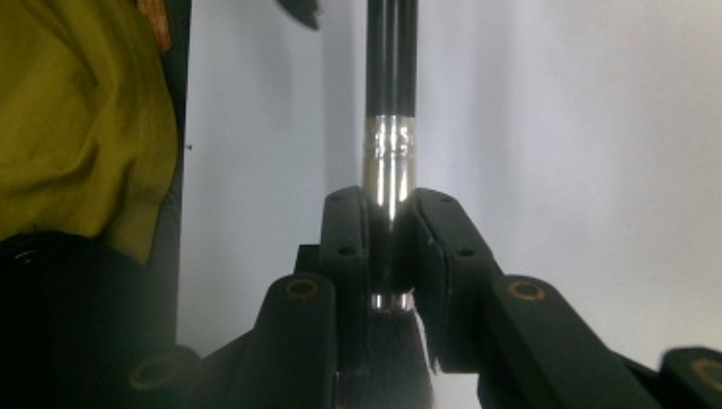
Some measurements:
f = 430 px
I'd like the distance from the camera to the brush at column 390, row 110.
0.083 meters
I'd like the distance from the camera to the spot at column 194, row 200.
0.167 meters
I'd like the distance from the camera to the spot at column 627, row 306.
0.158 meters
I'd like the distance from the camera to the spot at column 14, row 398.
0.209 meters
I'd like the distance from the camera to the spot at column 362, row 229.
0.084 meters
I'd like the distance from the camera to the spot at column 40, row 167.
0.222 meters
